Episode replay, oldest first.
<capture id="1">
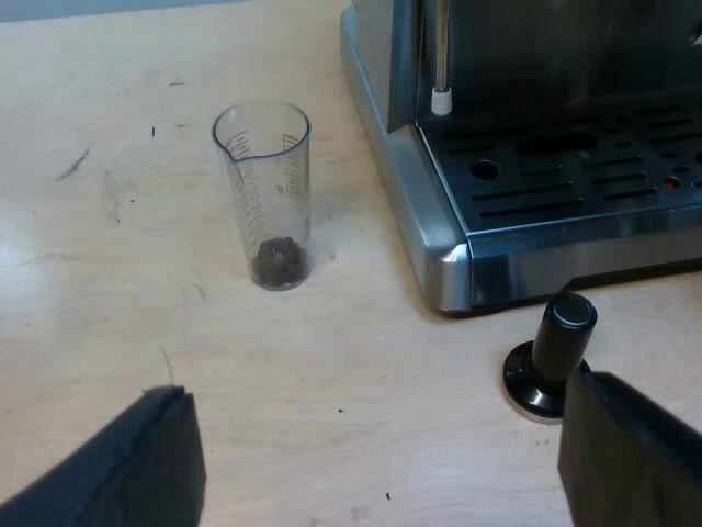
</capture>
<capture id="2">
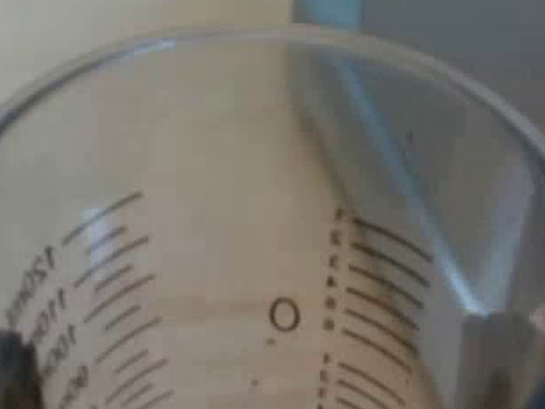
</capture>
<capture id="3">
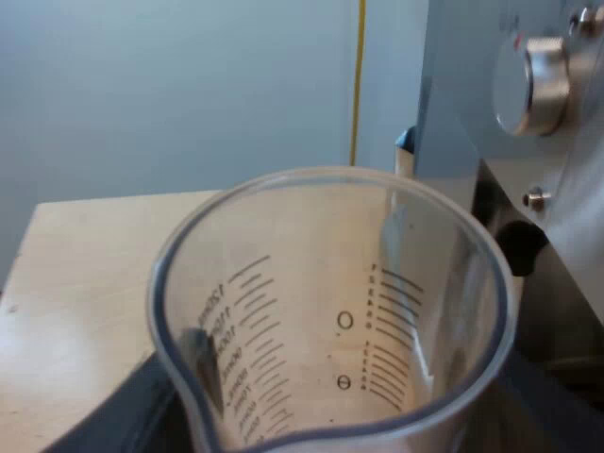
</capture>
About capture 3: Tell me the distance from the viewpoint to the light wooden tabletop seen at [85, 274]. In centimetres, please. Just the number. 55.6
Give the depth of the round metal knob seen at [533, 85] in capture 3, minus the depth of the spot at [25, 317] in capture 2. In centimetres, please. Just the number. 11.1
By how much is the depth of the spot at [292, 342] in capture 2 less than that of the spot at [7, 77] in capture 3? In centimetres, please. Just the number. 93.2
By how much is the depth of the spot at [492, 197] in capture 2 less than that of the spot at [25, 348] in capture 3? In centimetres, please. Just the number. 38.8
